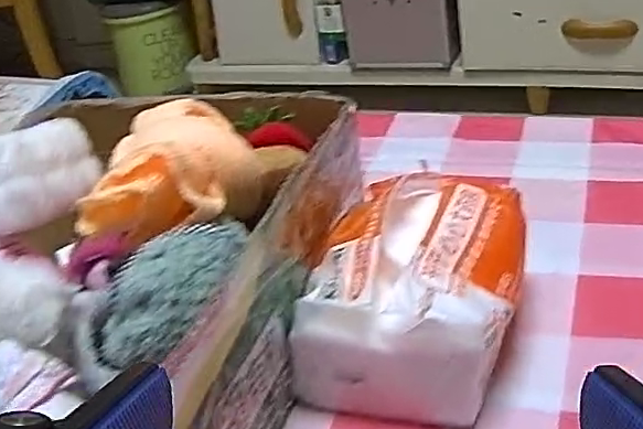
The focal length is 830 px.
What would you say the width of the orange-and-white packet is?
A) 0.09 metres B) 0.06 metres
=> A)
If I'm looking through this camera, how far away is the orange-and-white packet?
A) 0.64 metres B) 0.09 metres C) 0.17 metres D) 0.33 metres
=> D)
